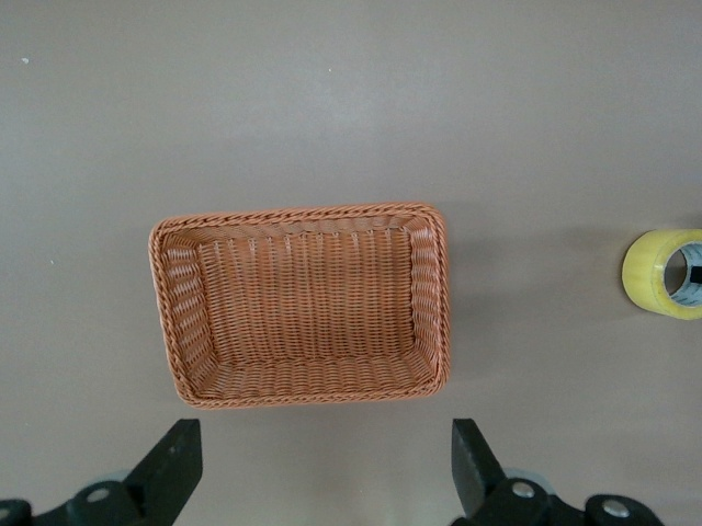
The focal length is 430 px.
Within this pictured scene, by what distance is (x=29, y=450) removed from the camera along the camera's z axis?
613 mm

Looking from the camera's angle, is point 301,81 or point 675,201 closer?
point 301,81

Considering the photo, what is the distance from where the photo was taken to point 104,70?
1.652 ft

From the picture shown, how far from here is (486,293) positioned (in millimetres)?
564

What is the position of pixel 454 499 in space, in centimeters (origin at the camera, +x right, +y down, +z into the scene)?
(15.0, 34.7, 63.1)

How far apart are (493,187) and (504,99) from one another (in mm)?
106

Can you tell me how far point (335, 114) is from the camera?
1.690 feet

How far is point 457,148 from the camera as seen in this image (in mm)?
524

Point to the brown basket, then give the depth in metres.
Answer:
(440, 285), 0.499 metres

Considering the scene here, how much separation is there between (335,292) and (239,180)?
0.611ft

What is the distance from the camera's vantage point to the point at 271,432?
606mm

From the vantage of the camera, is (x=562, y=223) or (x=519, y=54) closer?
(x=519, y=54)

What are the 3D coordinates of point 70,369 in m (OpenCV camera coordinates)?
(-0.395, 0.142, 0.586)

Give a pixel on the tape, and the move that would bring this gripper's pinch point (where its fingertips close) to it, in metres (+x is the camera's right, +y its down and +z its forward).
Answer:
(659,275), offset (0.382, -0.053, 0.348)

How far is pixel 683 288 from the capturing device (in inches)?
21.95

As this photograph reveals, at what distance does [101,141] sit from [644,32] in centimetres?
66.5

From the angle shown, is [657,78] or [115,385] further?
[115,385]

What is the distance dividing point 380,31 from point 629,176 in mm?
358

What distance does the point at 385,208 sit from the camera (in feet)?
1.58
